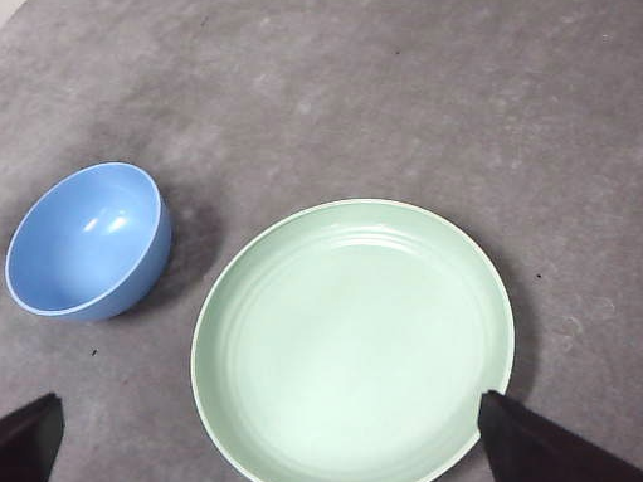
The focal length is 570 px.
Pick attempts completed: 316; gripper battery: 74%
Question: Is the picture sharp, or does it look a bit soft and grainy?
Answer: A bit soft and grainy

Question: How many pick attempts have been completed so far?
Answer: 316 pick attempts have been completed so far.

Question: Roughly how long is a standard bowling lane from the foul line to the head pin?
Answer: About 18 metres (60 feet)

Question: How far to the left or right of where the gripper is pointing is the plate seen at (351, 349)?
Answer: The left-right offset of the plate seen at (351, 349) with respect to the end effector is 5.2 cm to the right.

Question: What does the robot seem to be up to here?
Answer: It seems to be getting ready to pick up or move some dishes.

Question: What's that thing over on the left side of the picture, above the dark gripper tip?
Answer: A blue bowl

